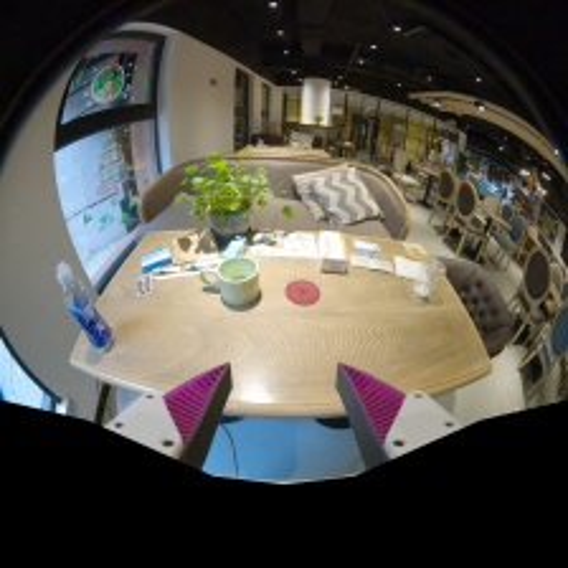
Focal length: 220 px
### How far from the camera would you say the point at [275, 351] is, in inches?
17.3 inches

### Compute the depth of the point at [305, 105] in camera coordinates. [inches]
149.9 inches

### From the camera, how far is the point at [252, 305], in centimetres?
53.0 centimetres

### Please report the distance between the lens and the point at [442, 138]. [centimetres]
410.7 centimetres

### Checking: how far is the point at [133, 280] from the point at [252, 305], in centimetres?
40.5 centimetres

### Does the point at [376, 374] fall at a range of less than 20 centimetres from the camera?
Nope

